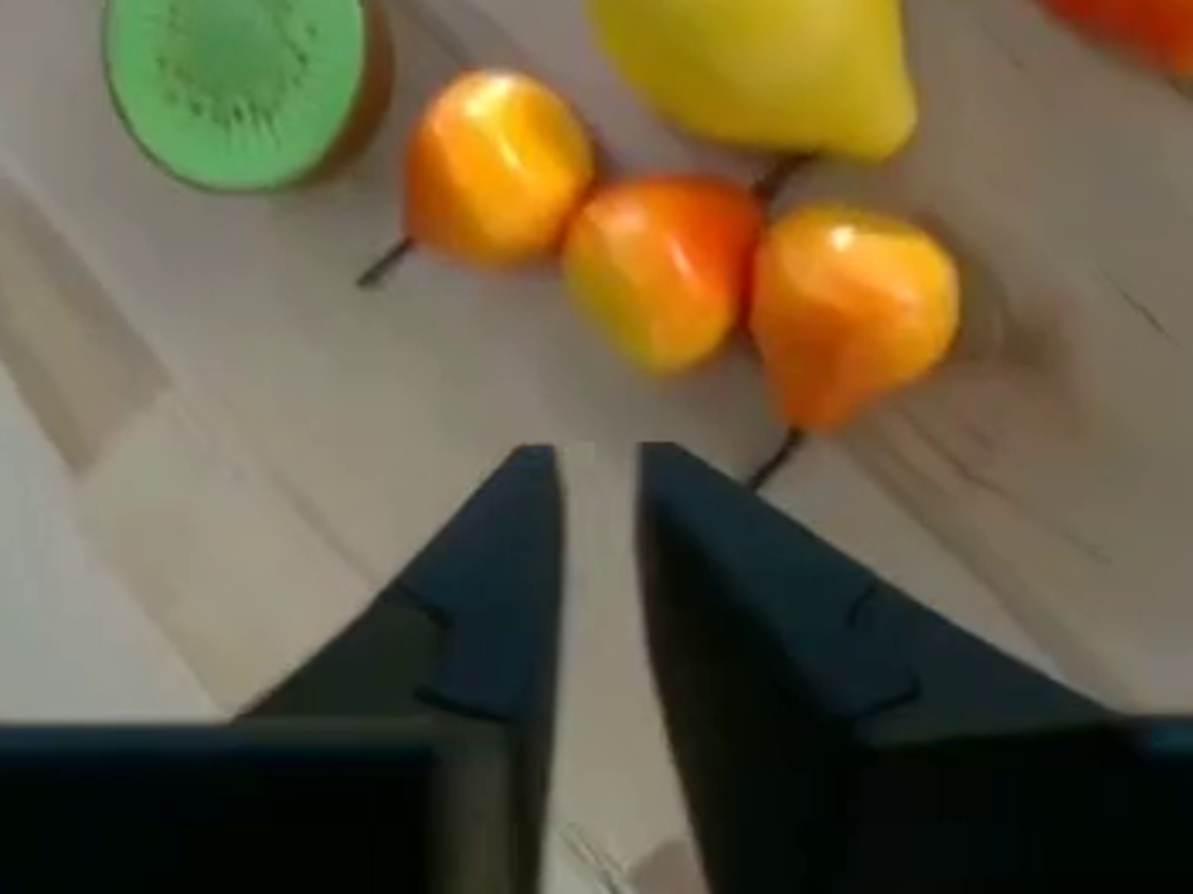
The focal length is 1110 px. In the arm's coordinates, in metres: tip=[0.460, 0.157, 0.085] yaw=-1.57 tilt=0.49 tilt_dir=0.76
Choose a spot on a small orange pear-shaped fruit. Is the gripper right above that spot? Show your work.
Small orange pear-shaped fruit: pixel (851, 273)
Where the gripper would land: (745, 396)
Error right in the picture ≈ 0.019 m
Error up in the picture ≈ 0.021 m
Picture right, in the arm's axes = (cos(yaw), sin(yaw)) = (cos(-1.57), sin(-1.57)) = (0.001, -1.000)
Picture up, in the arm's axes = (-sin(yaw), cos(yaw)) = (1.000, 0.001)
Move = error right · picture right + error up · picture up = 0.019 · (0.001, -1.000) + 0.021 · (1.000, 0.001) = (0.021, -0.019) m
Goal = tip + move = (0.460, 0.157) + (0.021, -0.019) = (0.481, 0.138) m
Length of the move = √(0.021² + (-0.019)²) = 0.028 m
Lined up (within 0.02 m)? 0.028 ≥ 0.02, so no
